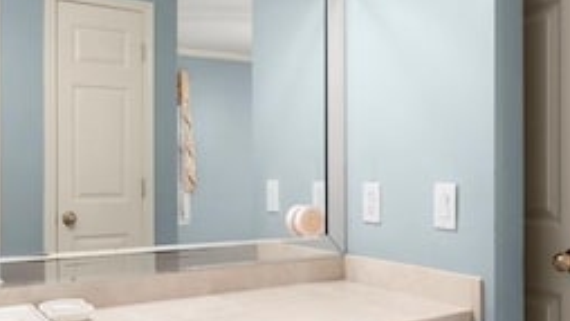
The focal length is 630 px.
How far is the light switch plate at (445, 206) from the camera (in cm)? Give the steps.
Edge pixels: (445, 181), (445, 230)
True span ≈ 13.8 cm
Span in the image = 230 − 181 = 49 px
Depth = focal length × true span ÷ span in the image = 630 × 13.8 ÷ 49 = 177.4 cm
